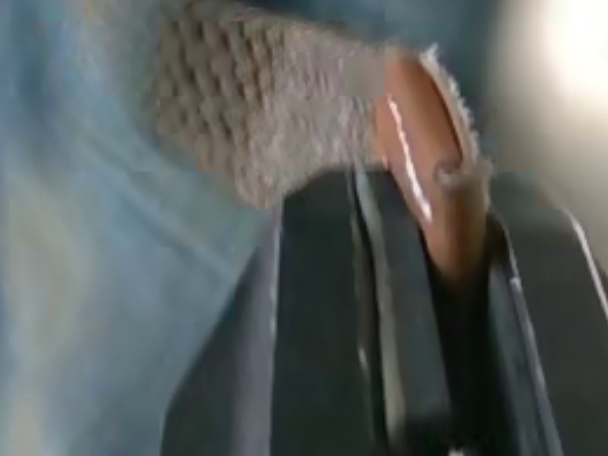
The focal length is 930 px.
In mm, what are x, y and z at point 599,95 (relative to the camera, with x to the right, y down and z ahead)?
(33, -15, 102)

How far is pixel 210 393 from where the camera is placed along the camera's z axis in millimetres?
67

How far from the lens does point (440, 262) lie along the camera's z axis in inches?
2.95

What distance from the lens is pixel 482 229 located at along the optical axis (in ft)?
0.244

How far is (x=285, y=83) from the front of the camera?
0.119m

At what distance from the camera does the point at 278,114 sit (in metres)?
0.121

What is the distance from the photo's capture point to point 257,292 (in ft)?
0.233

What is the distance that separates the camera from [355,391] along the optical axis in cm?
6.3

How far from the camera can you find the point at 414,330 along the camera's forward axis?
0.068 m

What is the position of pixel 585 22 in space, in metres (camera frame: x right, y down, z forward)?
(0.032, -0.023, 0.102)

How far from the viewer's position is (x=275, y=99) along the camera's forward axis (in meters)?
0.122

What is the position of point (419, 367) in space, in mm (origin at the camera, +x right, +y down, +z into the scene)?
(8, 10, 66)
